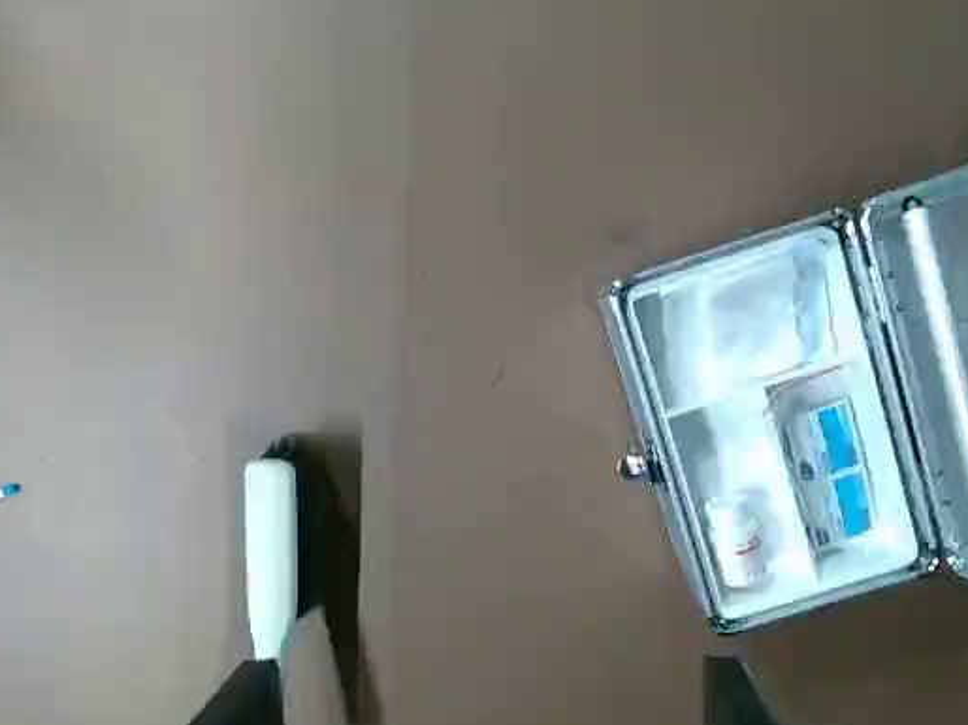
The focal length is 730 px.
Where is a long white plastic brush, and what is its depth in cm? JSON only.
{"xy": [270, 483], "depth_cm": 53.9}
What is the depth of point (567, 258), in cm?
57.3
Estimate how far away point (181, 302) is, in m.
0.578
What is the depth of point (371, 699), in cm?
62.1
